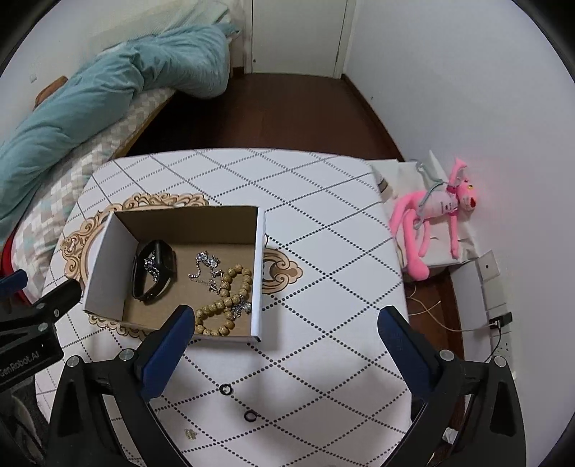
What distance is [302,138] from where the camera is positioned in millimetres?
1108

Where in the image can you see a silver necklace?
(207, 267)

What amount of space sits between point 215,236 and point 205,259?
30mm

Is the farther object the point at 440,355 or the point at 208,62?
the point at 208,62

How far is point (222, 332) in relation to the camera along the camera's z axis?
8.09 inches

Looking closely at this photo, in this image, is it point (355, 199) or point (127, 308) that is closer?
point (127, 308)

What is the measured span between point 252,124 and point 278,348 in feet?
4.11

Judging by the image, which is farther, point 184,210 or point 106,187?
point 106,187

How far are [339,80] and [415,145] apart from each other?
55.84 inches

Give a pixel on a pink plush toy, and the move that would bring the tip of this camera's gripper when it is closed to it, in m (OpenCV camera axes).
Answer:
[438,204], offset (0.481, -0.159, 0.443)

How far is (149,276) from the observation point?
0.764ft

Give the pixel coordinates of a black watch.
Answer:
(155, 274)

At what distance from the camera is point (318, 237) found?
0.28 metres

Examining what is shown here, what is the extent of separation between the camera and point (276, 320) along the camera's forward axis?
225mm

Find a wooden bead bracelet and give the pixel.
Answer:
(226, 305)

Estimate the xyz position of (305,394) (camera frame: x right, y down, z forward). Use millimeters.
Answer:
(20, 154, 187)

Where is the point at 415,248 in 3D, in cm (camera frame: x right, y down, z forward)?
(35.0, 1.4, 52.5)

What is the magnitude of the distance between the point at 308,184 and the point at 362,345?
0.23 m

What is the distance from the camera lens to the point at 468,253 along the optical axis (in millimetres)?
554

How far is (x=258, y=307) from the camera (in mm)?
161

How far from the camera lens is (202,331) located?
20.6 centimetres
